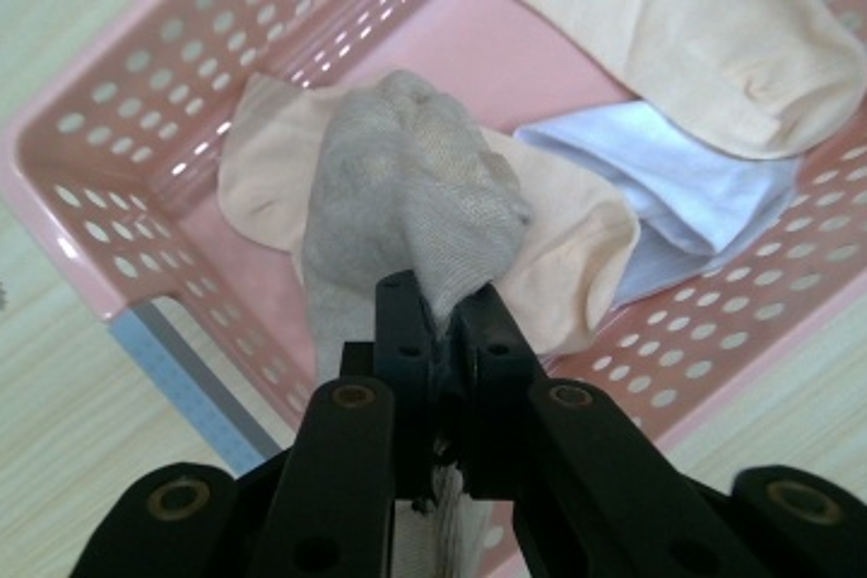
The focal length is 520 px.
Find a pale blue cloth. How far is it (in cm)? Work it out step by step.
Pixel: (709, 198)
Opposite edges: (631, 104), (725, 264)
Size in pixels = √((725 - 631)² + (264 - 104)²) = 186 px
Physical size ≈ 7.9 cm
Distance from the camera = focal length × physical size / size in pixels = 520 × 7.9 / 186 = 22.1 cm
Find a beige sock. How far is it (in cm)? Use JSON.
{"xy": [747, 68], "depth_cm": 22.9}
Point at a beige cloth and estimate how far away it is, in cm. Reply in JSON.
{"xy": [559, 280], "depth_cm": 21.9}
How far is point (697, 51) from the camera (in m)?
0.229
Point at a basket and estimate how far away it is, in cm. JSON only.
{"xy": [109, 145], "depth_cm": 19.7}
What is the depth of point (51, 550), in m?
0.257
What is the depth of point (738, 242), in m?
0.214
